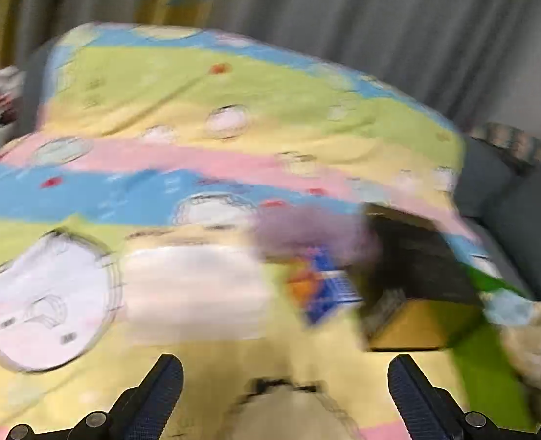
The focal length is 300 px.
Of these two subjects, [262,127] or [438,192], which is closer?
[262,127]

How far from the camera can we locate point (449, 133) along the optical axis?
0.69 meters

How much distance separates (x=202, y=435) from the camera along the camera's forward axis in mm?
173

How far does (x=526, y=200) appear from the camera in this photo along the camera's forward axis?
68.3cm

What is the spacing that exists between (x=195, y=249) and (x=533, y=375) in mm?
368

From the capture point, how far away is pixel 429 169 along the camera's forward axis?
67.9 centimetres

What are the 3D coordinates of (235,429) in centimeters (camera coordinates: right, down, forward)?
(-2.9, 15.2, 18.2)

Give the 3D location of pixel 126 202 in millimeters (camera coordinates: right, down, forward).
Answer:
(-180, -27, 350)

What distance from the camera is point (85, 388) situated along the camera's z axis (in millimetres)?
173

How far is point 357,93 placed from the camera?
24.86 inches

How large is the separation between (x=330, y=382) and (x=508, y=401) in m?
0.19

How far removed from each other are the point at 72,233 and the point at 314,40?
3.065 ft

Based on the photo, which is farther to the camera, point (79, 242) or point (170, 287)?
point (79, 242)

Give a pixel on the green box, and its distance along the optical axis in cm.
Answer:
(485,362), 23.3 cm

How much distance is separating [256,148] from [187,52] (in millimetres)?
239

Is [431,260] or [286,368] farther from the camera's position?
[431,260]

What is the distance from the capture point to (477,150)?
77.3cm

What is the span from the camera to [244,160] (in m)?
0.51

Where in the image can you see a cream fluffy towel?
(539, 347)
